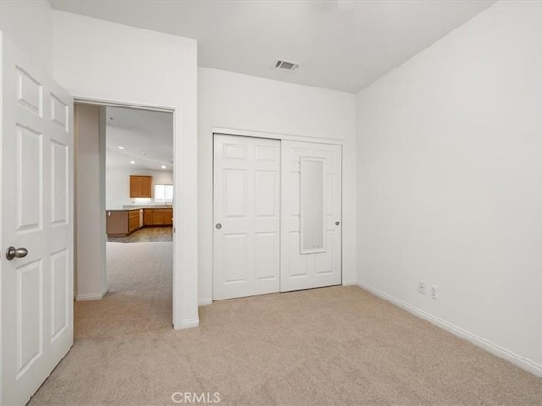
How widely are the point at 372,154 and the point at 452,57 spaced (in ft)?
4.29

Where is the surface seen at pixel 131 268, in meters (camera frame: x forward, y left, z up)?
(4.61, 2.56, -1.21)

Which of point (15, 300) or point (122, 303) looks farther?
point (122, 303)

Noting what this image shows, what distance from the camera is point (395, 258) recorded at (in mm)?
2995

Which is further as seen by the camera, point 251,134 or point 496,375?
point 251,134

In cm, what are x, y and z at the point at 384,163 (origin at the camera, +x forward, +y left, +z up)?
(318, -145, 51)

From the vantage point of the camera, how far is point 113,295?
3286 millimetres

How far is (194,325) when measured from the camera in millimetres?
2411

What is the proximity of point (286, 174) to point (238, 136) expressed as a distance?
80 centimetres

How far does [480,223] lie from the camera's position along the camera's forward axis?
212cm

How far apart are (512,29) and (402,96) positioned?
1.05 meters

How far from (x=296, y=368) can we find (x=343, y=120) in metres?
3.17

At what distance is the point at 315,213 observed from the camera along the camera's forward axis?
11.6 ft

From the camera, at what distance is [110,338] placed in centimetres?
221

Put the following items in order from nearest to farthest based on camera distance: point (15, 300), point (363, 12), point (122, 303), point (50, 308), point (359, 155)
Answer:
point (15, 300) → point (50, 308) → point (363, 12) → point (122, 303) → point (359, 155)

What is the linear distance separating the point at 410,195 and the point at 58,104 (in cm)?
335

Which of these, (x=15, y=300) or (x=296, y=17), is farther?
(x=296, y=17)

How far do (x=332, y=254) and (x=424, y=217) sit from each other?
1.36 metres

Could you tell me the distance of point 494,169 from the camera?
79.5 inches

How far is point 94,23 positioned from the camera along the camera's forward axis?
2213 millimetres

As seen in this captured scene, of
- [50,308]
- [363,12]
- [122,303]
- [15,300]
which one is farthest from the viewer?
[122,303]

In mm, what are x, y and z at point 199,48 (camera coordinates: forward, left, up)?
(2653, 759, 1641)

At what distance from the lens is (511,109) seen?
1915 millimetres
